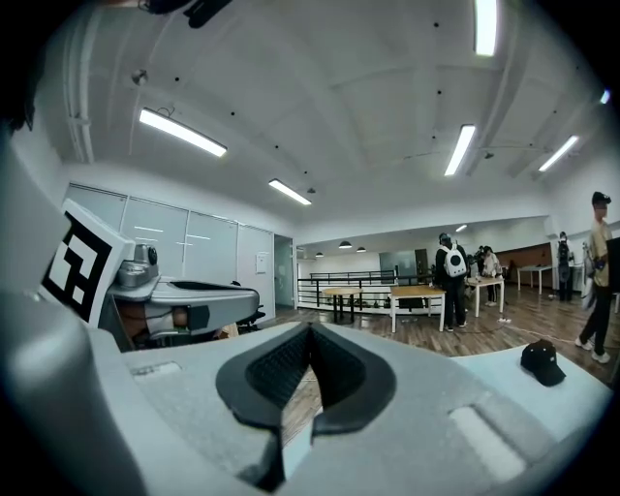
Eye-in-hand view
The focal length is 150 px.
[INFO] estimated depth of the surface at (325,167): 3.14 m
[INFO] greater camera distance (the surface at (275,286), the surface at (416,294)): the surface at (275,286)
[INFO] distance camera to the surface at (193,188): 2.19 m
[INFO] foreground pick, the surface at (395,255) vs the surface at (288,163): the surface at (288,163)
